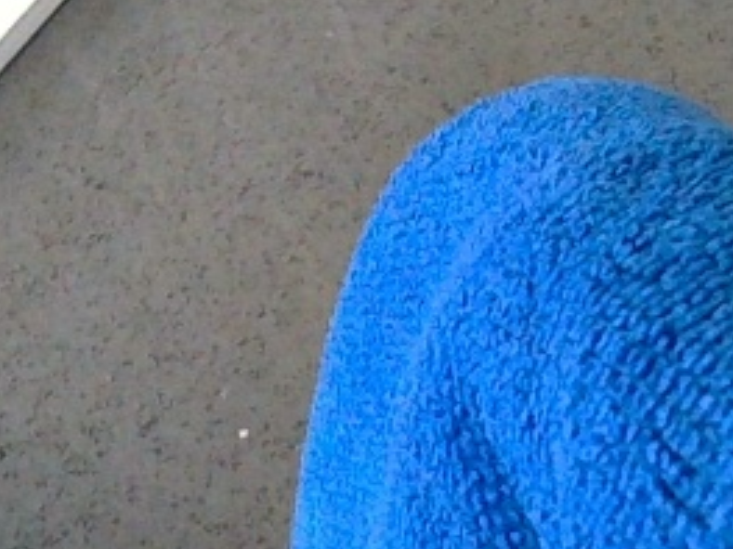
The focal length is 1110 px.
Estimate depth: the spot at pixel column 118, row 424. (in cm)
approximately 36.1 centimeters

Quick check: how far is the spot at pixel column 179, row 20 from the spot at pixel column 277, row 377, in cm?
approximately 18.5 centimeters

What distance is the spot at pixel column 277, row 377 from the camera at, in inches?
approximately 13.9 inches

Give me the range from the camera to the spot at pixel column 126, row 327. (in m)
approximately 0.385 meters

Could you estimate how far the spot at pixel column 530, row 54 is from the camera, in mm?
approximately 406 millimeters

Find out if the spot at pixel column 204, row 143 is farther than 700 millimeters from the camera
no

